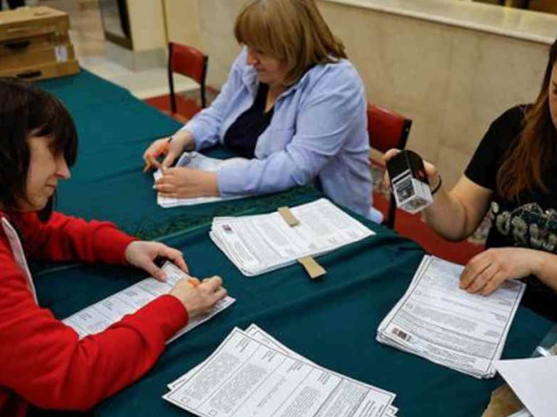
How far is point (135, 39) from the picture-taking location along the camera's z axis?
17.1 feet

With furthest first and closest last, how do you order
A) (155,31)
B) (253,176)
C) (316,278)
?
1. (155,31)
2. (253,176)
3. (316,278)

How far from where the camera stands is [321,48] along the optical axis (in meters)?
1.65

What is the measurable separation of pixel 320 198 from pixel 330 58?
47cm

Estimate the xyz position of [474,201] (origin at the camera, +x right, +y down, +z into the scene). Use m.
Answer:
(0.50, -0.02, 1.36)

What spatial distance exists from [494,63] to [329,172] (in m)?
1.30

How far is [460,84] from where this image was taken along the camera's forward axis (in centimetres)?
274

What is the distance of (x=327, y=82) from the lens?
161 centimetres

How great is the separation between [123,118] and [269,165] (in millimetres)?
883

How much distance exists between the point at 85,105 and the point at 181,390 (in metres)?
1.77

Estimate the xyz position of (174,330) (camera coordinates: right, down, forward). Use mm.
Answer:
(-182, 216, 960)

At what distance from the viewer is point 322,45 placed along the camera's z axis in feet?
5.44

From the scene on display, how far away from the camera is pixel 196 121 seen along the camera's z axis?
1933 millimetres

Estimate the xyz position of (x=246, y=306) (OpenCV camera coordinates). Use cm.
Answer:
(-6, 19, 106)

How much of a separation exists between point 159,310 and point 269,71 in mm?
932

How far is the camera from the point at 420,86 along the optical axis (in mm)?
2959

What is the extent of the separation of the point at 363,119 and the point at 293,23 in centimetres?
36

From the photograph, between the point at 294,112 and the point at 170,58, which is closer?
the point at 294,112

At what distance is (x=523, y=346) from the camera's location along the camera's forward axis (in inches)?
37.1

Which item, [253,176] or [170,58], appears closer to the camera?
[253,176]

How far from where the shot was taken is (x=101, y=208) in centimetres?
149

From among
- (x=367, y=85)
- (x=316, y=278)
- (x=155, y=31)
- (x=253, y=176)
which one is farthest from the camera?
(x=155, y=31)

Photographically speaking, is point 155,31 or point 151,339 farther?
point 155,31
